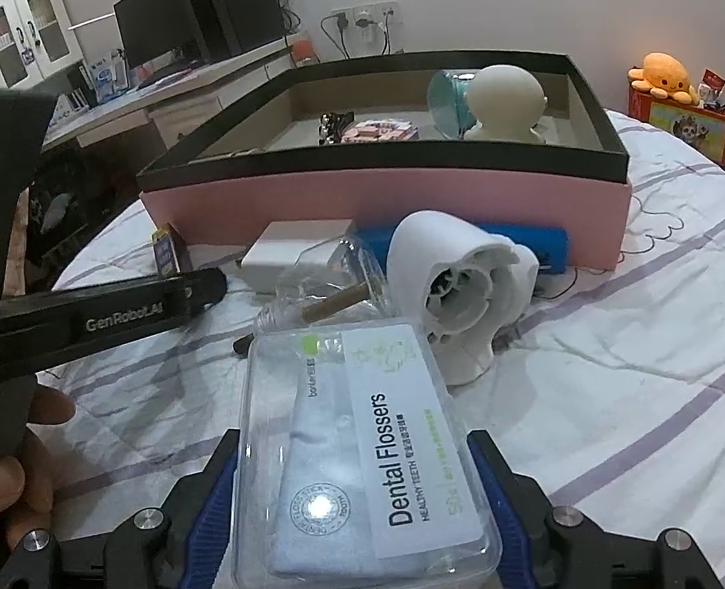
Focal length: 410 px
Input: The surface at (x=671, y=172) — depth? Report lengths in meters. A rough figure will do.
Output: around 0.22 meters
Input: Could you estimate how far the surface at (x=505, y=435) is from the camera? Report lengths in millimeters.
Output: around 125 millimeters
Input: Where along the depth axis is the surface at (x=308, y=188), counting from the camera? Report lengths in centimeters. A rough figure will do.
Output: around 20 centimeters
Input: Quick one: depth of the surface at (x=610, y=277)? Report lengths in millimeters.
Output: around 167 millimeters
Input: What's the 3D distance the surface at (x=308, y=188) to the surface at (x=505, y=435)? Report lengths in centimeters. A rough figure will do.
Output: around 15 centimeters
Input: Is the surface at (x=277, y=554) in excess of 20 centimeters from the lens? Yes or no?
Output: no
